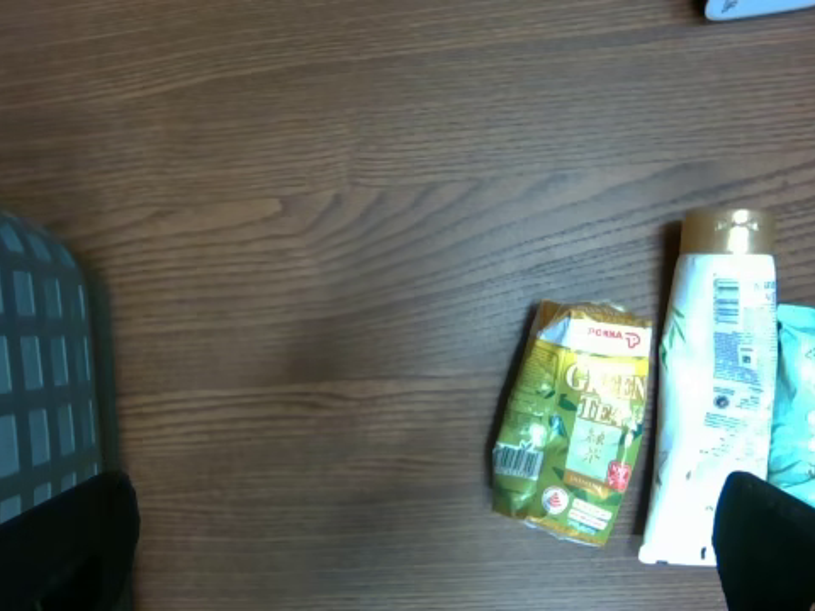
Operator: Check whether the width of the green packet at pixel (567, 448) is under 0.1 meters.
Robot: yes
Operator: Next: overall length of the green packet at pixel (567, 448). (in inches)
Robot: 5.0 inches
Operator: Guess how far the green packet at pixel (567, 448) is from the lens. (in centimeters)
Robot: 31.0 centimeters
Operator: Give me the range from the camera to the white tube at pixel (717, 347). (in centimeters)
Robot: 30.5 centimeters
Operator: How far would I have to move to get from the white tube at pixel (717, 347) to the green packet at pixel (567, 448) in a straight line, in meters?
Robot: 0.101 meters
